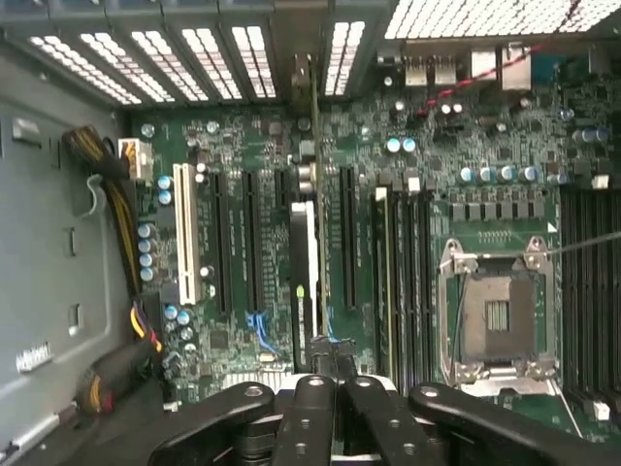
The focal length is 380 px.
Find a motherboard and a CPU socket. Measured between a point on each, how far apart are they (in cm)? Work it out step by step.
Motherboard: at (400, 227), depth ≈ 24.5 cm
CPU socket: at (503, 351), depth ≈ 24.8 cm
Offset across the image ≈ 10.6 cm
Depth offset = 24.8 - 24.5 = 0.3 cm
Straight-line distance = √(offset across the image² + depth offset²) = √(10.6² + 0.3²) = 10.6 cm
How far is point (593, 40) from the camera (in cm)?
21.7
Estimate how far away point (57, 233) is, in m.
0.179
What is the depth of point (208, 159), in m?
0.244
